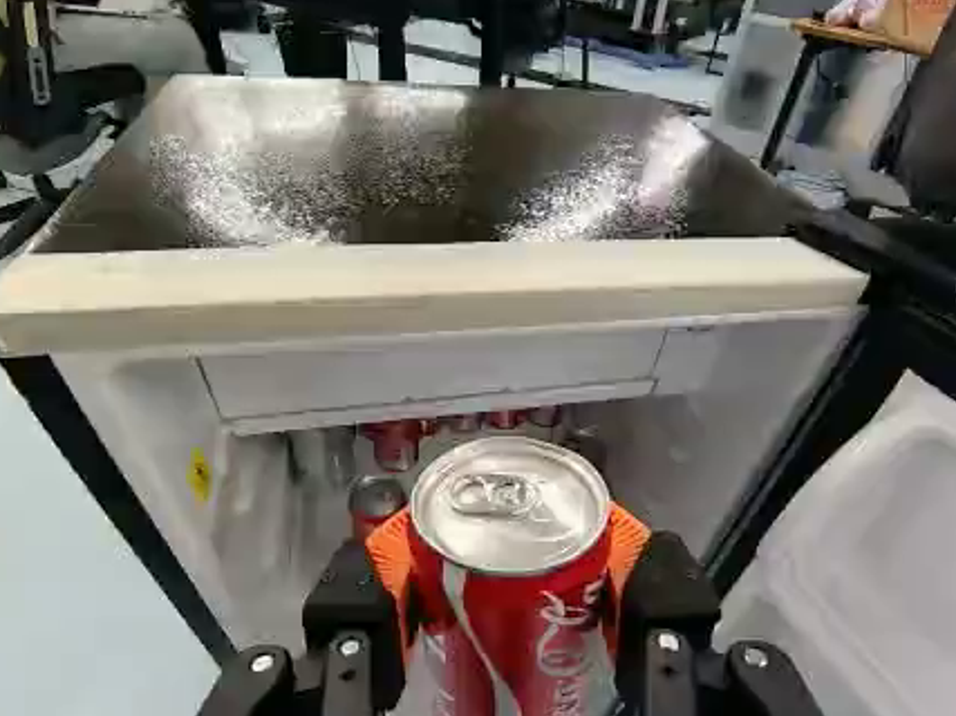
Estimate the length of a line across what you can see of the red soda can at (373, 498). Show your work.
True size ≈ 5.5 cm
Opposite edges: (353, 516), (397, 478)
Size in pixels = √((397 - 353)² + (516 - 478)²) = 58 px
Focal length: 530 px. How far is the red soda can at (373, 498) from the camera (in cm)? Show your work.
Depth = focal length · true size / size in pixels = 530 · 5.5 / 58 = 50.3 cm
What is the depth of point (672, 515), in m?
0.547
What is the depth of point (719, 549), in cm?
49.3
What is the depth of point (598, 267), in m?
0.275
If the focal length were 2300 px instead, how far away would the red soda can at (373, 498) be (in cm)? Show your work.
Depth = focal length · true size / size in pixels = 2300 · 5.5 / 58 = 218.1 cm
